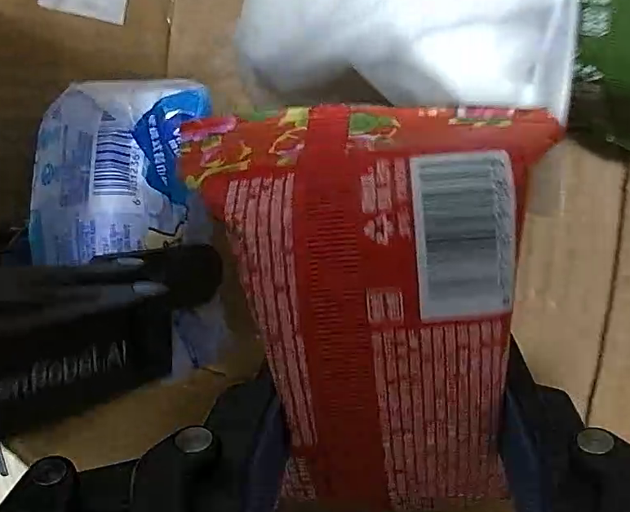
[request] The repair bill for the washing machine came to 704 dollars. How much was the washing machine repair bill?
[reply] 704 dollars
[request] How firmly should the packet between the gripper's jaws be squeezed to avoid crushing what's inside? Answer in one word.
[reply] Gently
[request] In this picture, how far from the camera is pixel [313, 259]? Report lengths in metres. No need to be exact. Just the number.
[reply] 0.08
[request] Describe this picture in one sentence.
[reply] A black gripper holds a red packet with a barcode and white printed text, with a blue and white package and other items on brown cardboard behind it.
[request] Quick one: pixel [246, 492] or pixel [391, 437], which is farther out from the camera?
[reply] pixel [391, 437]
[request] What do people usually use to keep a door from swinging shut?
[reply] A doorstop
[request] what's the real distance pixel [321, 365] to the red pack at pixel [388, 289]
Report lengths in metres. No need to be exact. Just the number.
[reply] 0.02
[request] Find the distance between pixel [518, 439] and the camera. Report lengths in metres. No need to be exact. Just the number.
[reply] 0.08
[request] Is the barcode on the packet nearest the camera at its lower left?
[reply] No, it's at the upper right.
